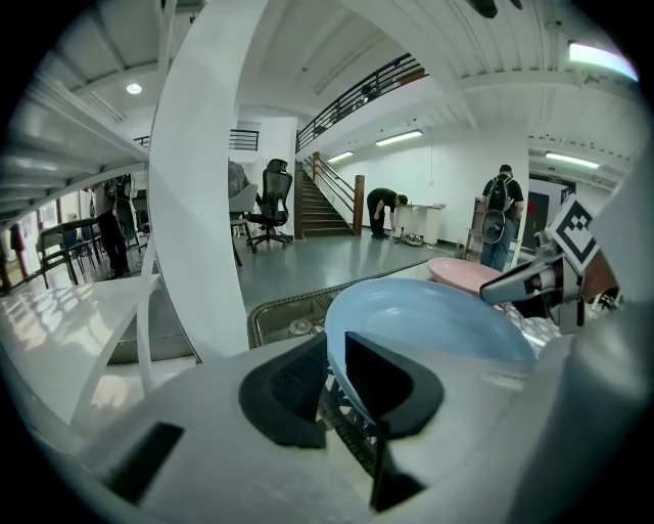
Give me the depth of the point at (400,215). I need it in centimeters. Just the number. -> 312.2
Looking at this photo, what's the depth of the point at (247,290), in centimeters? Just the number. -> 98.0
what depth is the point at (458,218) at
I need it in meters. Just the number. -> 2.560
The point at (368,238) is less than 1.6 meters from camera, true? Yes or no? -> No.
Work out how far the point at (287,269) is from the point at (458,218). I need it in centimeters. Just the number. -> 326.8
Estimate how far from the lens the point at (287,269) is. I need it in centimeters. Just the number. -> 135.8
